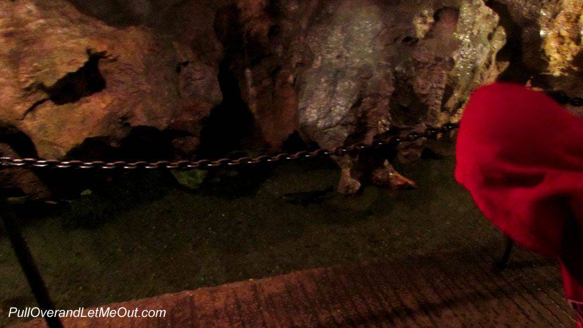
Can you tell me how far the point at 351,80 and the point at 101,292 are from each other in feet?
9.35

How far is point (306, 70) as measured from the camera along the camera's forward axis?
3.82 m

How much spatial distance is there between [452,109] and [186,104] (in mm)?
2966

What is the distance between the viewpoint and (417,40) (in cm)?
369

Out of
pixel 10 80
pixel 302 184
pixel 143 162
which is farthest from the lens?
pixel 302 184

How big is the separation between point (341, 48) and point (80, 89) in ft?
8.22

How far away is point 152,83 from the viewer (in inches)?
136

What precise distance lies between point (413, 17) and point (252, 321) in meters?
3.28

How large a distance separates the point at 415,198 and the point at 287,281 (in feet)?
6.45

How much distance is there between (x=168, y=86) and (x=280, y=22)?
1.47 metres

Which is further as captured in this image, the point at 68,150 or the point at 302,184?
the point at 302,184

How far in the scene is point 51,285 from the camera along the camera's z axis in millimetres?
2844

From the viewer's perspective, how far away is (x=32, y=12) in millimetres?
3312

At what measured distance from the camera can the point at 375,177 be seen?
391 centimetres

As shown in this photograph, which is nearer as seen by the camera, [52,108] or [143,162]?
[143,162]

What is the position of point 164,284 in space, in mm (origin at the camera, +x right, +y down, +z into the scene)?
(-1004, 949, 2887)

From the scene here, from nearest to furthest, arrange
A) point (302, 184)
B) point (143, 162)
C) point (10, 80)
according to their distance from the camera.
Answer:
point (143, 162)
point (10, 80)
point (302, 184)

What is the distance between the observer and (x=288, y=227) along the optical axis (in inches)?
137

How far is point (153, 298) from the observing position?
2.28m

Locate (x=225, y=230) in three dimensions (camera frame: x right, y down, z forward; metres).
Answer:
(-0.61, 0.62, 3.42)

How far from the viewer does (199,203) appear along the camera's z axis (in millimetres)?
3711

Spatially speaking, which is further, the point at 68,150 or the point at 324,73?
the point at 324,73

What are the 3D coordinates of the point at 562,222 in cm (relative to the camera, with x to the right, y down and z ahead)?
(75, 16, 101)
